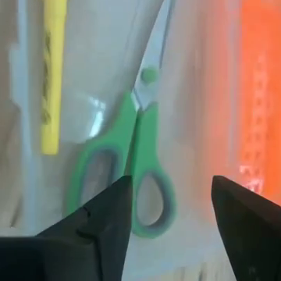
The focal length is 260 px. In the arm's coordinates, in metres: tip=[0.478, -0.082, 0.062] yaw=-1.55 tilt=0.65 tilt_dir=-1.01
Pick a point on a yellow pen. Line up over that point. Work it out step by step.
Yellow pen: at (52, 74)
Going straight down, the gripper lands at: (119, 170)
Offset right in the image ≈ -0.036 m
Offset up in the image ≈ 0.054 m
Image right, in the arm's axes = (cos(yaw), sin(yaw)) = (cos(-1.55), sin(-1.55)) = (0.021, -1.000)
Image up, in the arm's axes = (-sin(yaw), cos(yaw)) = (1.000, 0.021)
Move = offset right × image right + offset up × image up = -0.036 × (0.021, -1.000) + 0.054 × (1.000, 0.021) = (0.053, 0.037) m
Goal = tip + move = (0.478, -0.082) + (0.053, 0.037) = (0.531, -0.045) m
Length of the move = √(0.053² + 0.037²) = 0.065 m
Lined up to begin with (within 0.02 m)? 0.065 ≥ 0.02, so no
